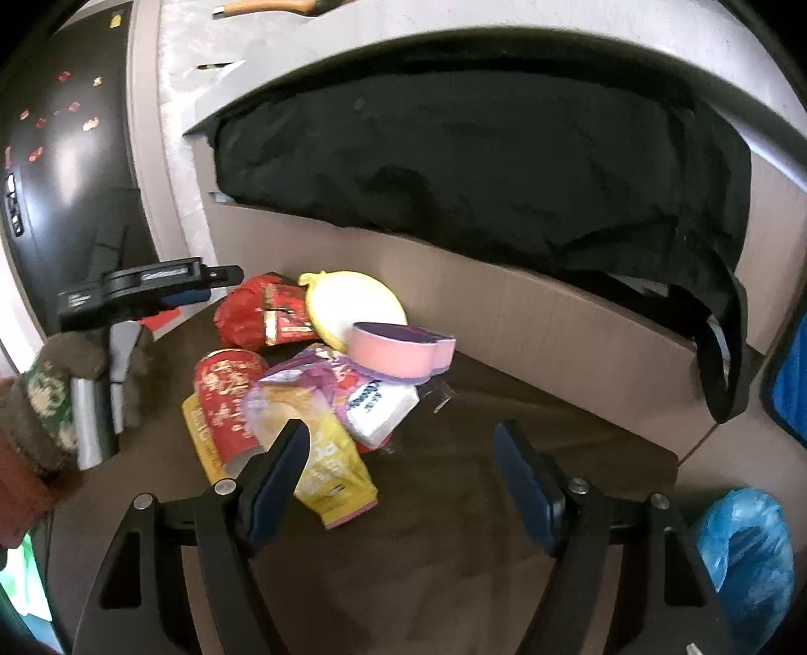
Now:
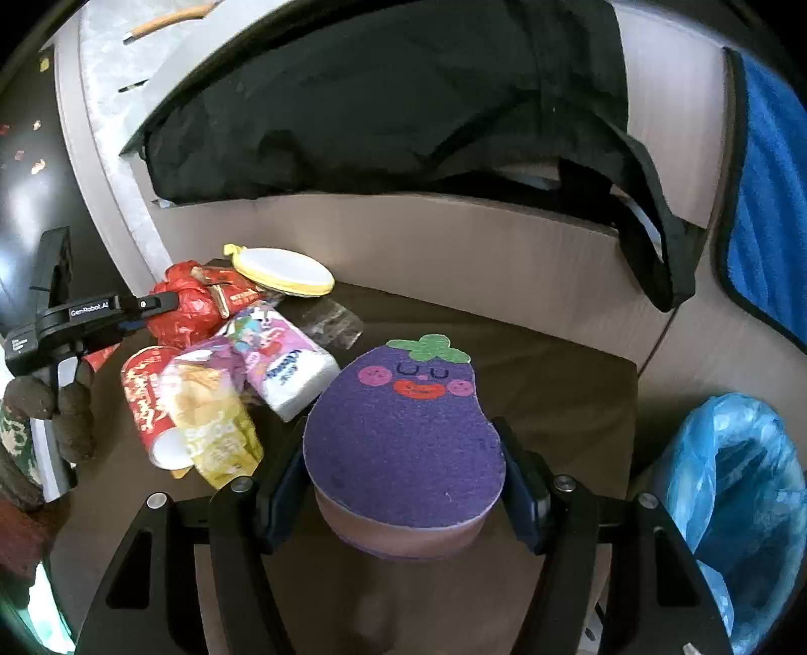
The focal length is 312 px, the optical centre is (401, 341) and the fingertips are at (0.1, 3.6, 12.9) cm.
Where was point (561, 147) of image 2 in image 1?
[683, 277]
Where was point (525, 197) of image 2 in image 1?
[628, 301]
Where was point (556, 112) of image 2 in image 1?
[686, 241]
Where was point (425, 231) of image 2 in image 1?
[529, 310]
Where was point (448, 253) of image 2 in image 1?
[545, 336]
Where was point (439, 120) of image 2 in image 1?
[580, 216]
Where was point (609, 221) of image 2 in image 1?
[691, 336]
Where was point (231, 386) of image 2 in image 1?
[325, 405]
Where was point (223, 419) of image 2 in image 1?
[322, 441]
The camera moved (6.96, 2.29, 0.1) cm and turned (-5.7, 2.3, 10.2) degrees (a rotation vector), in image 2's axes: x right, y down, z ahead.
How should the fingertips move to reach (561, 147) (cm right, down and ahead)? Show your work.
Same point in image 1: (683, 277)
Lens distortion: too large to triangulate
Estimated depth ≈ 12.9 cm
Right of the camera ≈ 8.7 cm
Down from the camera ≈ -10.6 cm
Offset = (right, down, depth) - fingertips = (8.7, -10.6, 12.9) - (0.1, 3.6, 12.9) = (8.6, -14.2, 0.0) cm
Is that point where the fingertips would close? no
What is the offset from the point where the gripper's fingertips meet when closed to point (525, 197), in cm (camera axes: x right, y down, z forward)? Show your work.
Same point in image 1: (628, 301)
Lens distortion: too large to triangulate
Estimated depth ≈ 18.8 cm
Right of the camera ≈ 8.6 cm
Down from the camera ≈ -10.1 cm
Offset = (right, down, depth) - fingertips = (8.6, -10.1, 18.8) - (0.1, 3.6, 12.9) = (8.5, -13.7, 5.9) cm
Is that point where the fingertips would close? no
